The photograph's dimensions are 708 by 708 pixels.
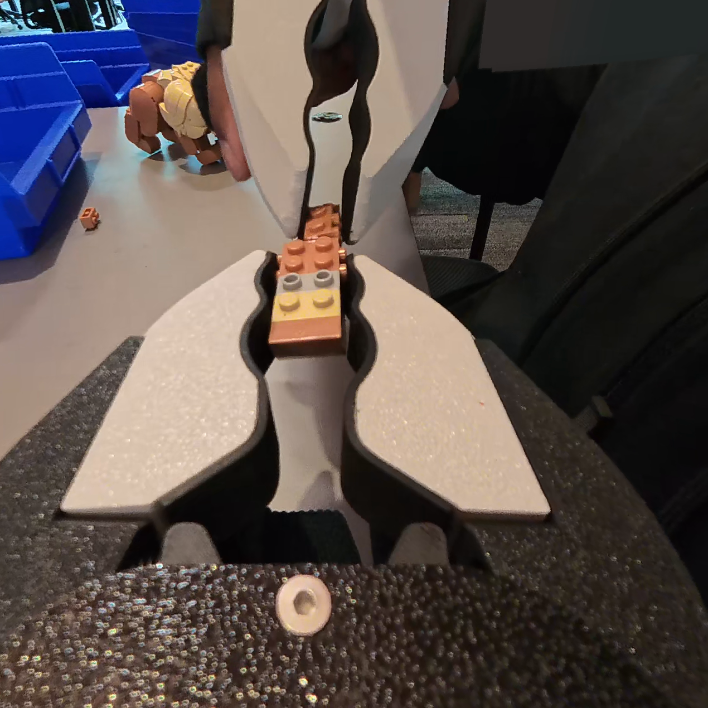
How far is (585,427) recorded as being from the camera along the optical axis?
6.76 inches

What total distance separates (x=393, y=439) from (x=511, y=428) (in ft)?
0.066

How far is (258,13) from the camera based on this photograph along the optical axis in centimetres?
11.4

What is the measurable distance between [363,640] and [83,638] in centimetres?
2.9

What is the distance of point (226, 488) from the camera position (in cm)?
6.9

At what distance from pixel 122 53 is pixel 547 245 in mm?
776

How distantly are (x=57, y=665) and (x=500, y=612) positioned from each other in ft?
0.150

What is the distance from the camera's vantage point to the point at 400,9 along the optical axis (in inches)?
4.89

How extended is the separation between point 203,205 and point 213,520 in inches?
13.15

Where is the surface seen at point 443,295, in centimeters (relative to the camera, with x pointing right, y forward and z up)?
(6.2, 32.4, 4.4)

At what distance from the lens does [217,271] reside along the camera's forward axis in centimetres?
29.2

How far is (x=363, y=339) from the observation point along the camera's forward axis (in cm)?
9.7

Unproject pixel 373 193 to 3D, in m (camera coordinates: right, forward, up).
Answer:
(0.005, 0.130, 0.049)

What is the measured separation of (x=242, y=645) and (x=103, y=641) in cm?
1.4

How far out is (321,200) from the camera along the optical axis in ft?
1.128

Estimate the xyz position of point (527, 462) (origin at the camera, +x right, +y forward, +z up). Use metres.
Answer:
(0.026, 0.074, -0.016)

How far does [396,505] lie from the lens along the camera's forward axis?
0.072 m

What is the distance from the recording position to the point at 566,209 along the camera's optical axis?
0.719ft
